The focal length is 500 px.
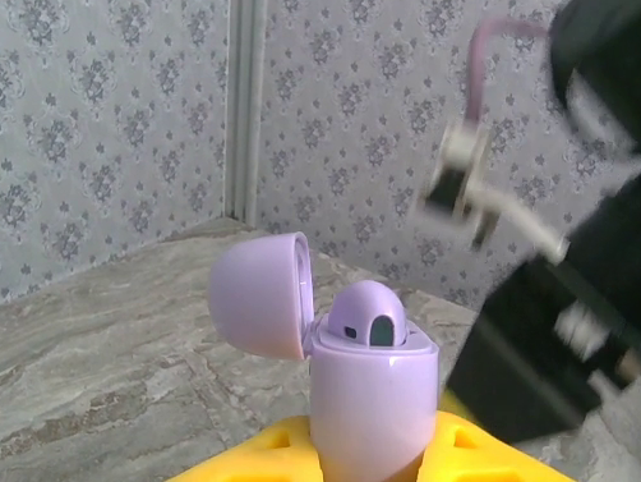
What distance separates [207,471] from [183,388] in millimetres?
450

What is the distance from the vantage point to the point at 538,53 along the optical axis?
0.59m

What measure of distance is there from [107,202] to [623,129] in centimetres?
64.9

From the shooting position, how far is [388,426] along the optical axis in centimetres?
7.0

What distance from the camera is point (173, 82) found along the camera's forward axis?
2.378 feet

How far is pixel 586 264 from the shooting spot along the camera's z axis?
0.608 feet

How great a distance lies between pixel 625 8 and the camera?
14.6cm

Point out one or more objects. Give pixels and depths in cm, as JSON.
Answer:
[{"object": "lilac earbud", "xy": [370, 316], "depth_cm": 7.5}, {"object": "lilac charging case", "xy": [374, 403], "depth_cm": 7.0}]

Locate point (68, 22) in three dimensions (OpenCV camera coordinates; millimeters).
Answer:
(-276, -239, 573)

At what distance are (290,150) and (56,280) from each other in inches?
15.55

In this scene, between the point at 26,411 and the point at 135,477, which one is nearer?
the point at 135,477

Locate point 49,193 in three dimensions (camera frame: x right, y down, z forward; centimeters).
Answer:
(-32.0, -5.5, 61.1)

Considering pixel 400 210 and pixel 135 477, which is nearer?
pixel 135 477

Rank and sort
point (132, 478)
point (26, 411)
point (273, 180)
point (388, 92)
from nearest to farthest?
point (132, 478) → point (26, 411) → point (388, 92) → point (273, 180)

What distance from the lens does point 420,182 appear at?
2.375 feet

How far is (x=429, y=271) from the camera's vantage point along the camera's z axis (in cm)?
75.6

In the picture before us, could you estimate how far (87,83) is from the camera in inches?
24.20

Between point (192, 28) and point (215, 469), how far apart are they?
2.474 ft
